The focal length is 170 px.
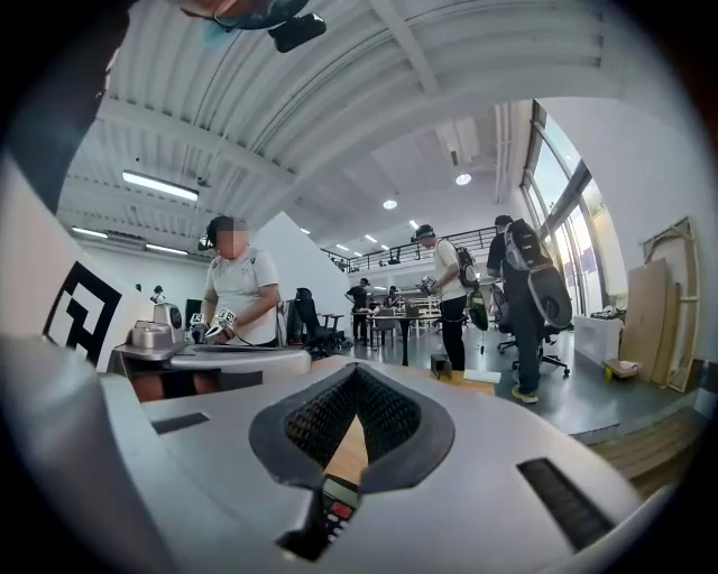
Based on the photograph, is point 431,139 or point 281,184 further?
point 431,139

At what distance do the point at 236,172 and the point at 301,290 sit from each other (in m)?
1.92

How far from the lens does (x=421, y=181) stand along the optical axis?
5.33 meters

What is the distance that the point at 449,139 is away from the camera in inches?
128.86

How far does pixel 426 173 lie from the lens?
4938 mm

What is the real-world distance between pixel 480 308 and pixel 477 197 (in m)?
5.88

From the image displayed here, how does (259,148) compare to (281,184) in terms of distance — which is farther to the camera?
(281,184)

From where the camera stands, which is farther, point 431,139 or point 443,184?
point 443,184

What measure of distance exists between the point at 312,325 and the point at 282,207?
1.84 m

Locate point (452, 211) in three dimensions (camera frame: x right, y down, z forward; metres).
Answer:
(3.460, -2.648, 5.555)

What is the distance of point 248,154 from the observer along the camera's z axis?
4.772ft

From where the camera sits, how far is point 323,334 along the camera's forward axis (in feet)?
7.57

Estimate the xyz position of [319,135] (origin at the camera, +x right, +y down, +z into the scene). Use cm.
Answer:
(-43.3, -158.5, 144.9)

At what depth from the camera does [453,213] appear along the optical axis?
5553mm

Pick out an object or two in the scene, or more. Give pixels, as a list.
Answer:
- calculator (337, 500)

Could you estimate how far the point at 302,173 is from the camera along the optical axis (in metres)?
1.83

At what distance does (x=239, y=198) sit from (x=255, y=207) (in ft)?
1.12

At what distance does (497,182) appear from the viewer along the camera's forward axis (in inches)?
152.58
